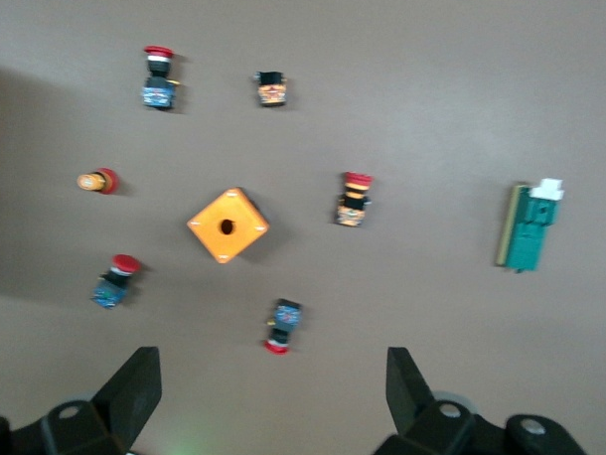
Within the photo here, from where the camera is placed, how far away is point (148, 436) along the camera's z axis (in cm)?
64.1

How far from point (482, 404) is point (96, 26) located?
81.8 centimetres

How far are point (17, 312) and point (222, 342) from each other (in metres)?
0.328

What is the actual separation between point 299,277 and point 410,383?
1.549 ft

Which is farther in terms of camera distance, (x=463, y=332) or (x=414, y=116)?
(x=463, y=332)

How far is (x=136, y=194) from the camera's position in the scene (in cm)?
57.4

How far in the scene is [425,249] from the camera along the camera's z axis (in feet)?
1.900

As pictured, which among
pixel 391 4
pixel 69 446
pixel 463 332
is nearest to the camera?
pixel 69 446

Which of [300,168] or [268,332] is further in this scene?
[268,332]

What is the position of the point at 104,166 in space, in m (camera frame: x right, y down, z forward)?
(-0.293, -0.090, 0.568)

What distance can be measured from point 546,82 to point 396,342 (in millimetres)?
438

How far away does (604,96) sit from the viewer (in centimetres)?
53.8

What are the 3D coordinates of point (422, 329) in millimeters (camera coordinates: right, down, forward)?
(188, 160, 600)

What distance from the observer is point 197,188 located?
1.871 ft

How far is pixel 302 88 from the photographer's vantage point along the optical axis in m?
0.544

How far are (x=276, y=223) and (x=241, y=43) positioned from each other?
0.258 m

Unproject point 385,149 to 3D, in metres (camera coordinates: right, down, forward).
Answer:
(0.120, -0.113, 0.556)

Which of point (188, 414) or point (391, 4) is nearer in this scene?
point (391, 4)

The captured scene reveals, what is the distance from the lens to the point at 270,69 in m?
0.540

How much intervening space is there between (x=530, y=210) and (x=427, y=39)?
0.276 m

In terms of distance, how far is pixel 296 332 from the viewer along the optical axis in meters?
0.605

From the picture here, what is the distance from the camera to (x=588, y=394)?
613mm

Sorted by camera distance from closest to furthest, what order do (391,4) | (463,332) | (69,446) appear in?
1. (69,446)
2. (391,4)
3. (463,332)
